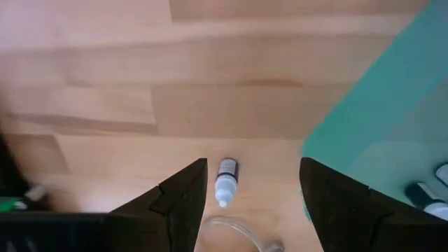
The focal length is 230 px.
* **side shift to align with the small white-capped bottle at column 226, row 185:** 0.4 inches left
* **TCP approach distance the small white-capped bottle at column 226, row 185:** 2.2 inches
